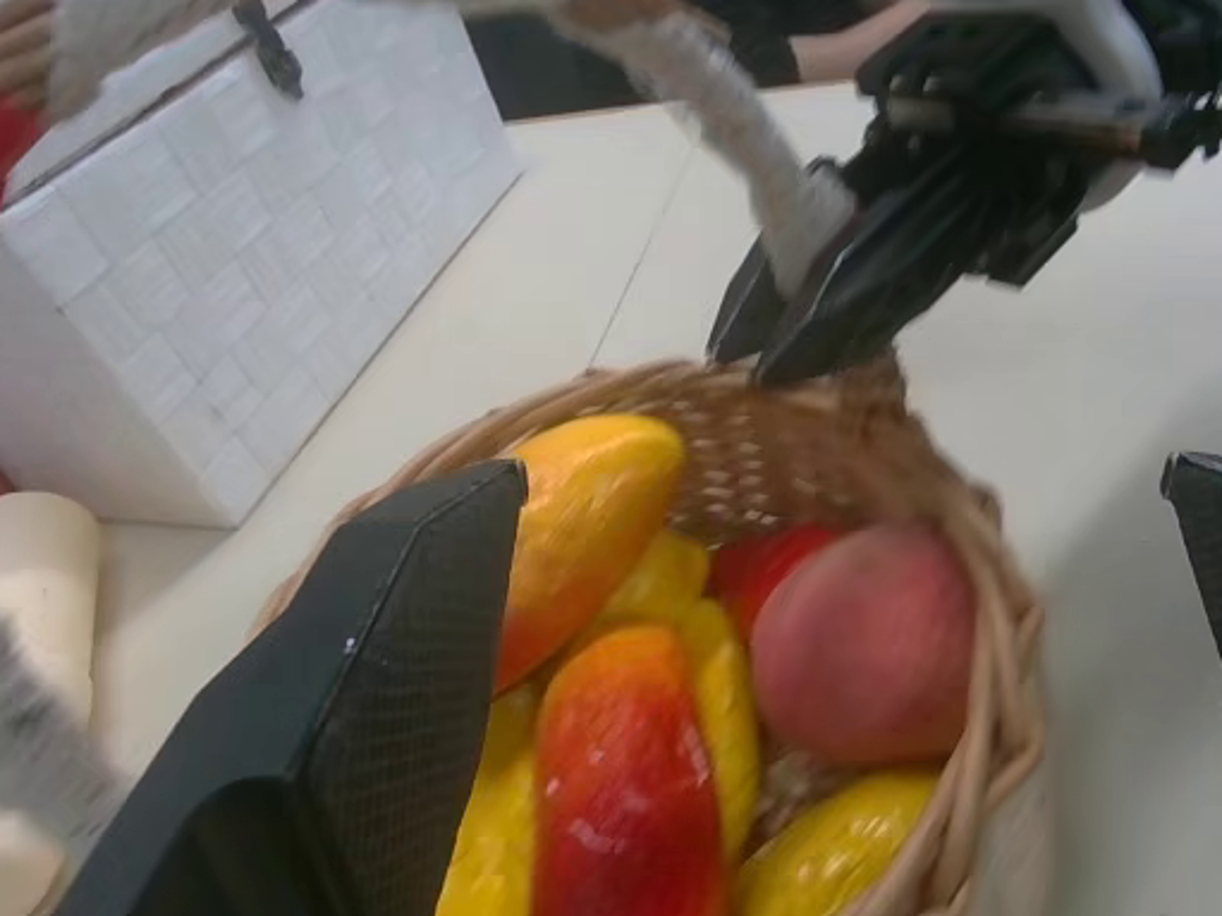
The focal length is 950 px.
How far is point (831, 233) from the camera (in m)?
0.185
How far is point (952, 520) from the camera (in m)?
0.228
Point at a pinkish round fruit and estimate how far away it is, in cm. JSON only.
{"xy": [862, 644], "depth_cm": 22.5}
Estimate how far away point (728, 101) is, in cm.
16.1
